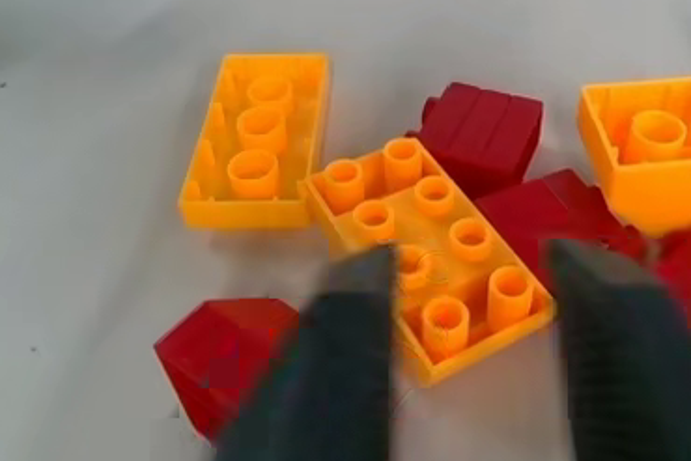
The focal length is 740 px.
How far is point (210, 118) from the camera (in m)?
0.19
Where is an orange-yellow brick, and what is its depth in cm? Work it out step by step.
Pixel: (662, 144)
Edge pixels: (647, 80), (684, 227)
Apparent size = √((684 - 647)² + (227 - 80)²) = 152 px
Physical size ≈ 3.9 cm
Distance from the camera = focal length × physical size / apparent size = 740 × 3.9 / 152 = 19.0 cm
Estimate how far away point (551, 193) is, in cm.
18.2
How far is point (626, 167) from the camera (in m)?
0.17
